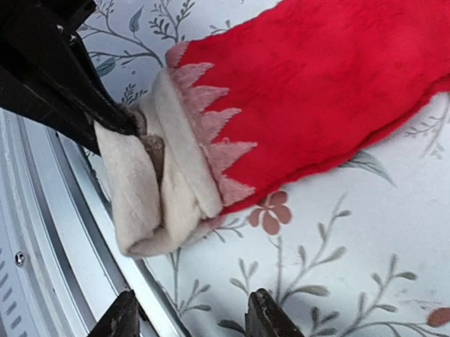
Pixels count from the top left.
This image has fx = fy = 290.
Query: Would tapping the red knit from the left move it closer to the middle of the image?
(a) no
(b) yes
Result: a
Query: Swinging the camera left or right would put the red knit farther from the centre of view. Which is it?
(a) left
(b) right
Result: a
